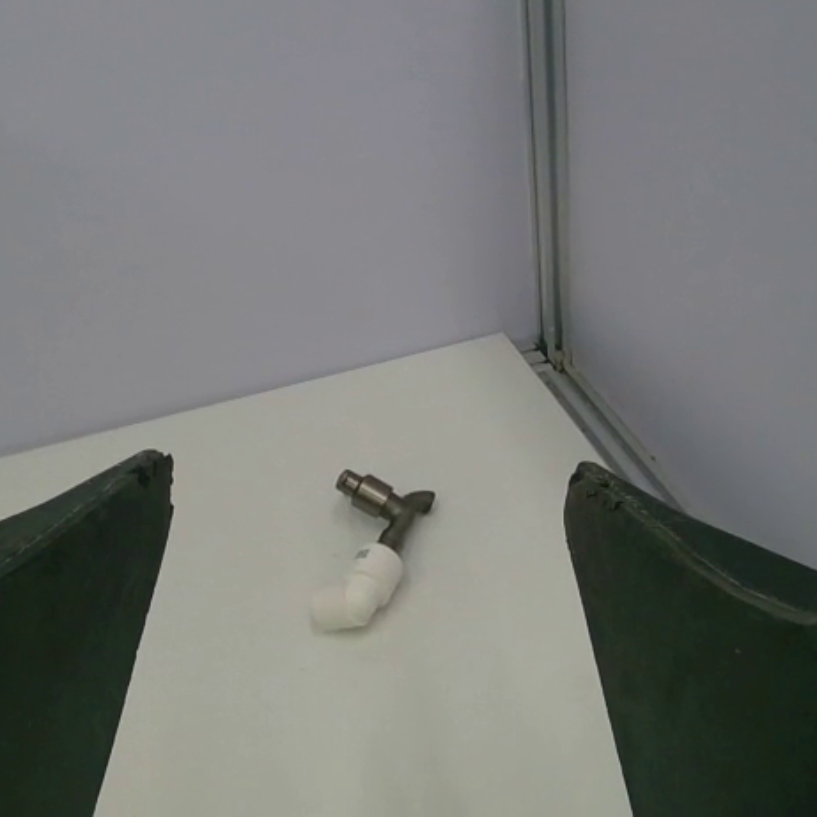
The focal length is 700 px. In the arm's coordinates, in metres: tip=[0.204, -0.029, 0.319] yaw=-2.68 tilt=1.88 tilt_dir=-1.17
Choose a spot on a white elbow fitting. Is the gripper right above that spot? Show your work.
White elbow fitting: pixel (348, 605)
Where the gripper would land: below the picture
Offset right in the picture ≈ -0.071 m
Offset up in the picture ≈ 0.207 m
Picture right, in the arm's axes = (cos(yaw), sin(yaw)) = (cos(-2.68), sin(-2.68)) = (-0.895, -0.445)
Picture up, in the arm's axes = (-sin(yaw), cos(yaw)) = (0.445, -0.895)
Move = offset right × picture right + offset up × picture up = -0.071 × (-0.895, -0.445) + 0.207 × (0.445, -0.895) = (0.156, -0.154) m
Goal = tip + move = (0.204, -0.029) + (0.156, -0.154) = (0.360, -0.183) m
Distance to move = √(0.156² + (-0.154)²) = 0.219 m
Lined up (within 0.02 m)? 0.219 ≥ 0.02, so no
